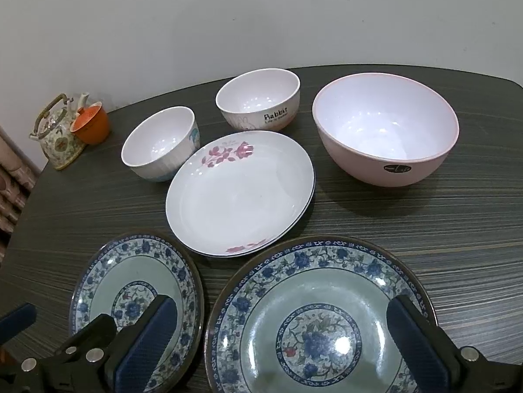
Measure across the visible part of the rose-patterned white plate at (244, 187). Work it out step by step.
True size ≈ 16.3 cm
Opposite edges: (168, 221), (312, 166)
Apparent size = √((312 − 168)² + (221 − 166)²) = 154 px
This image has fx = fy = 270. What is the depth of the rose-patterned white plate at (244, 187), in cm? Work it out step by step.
Depth = focal length × true size / apparent size = 270 × 16.3 / 154 = 28.6 cm
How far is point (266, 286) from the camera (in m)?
0.235
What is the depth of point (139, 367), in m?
0.073
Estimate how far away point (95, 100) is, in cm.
49.4
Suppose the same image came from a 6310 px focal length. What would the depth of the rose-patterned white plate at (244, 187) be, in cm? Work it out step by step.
Depth = focal length × true size / apparent size = 6310 × 16.3 / 154 = 667.9 cm
